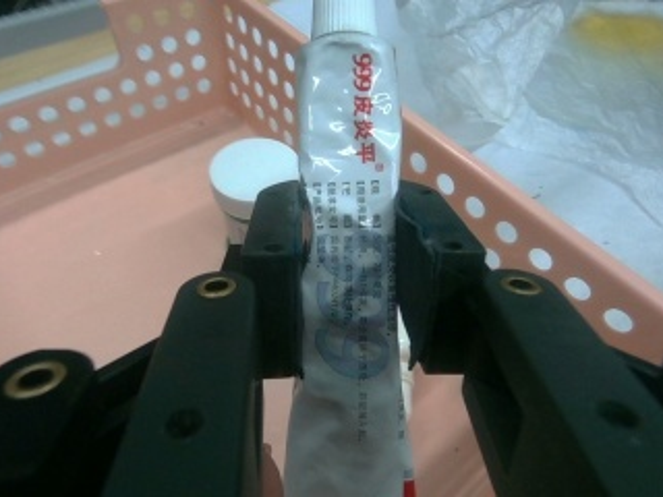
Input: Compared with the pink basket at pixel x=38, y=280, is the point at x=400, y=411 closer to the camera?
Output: yes
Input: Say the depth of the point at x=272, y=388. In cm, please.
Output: 19.2 centimeters
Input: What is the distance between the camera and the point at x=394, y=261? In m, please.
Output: 0.096 meters
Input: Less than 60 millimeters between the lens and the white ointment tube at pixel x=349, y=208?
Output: no
